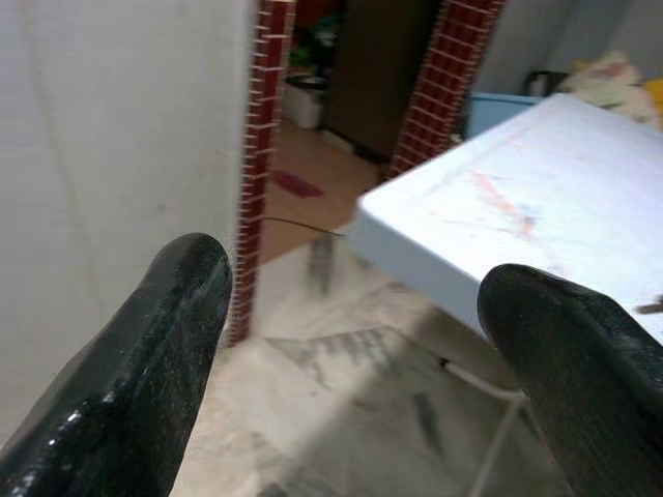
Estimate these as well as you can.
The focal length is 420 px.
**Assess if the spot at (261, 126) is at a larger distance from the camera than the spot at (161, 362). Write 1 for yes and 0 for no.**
1

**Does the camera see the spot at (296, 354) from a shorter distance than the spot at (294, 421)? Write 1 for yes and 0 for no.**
0

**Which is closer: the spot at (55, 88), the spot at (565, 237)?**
spot at (565, 237)

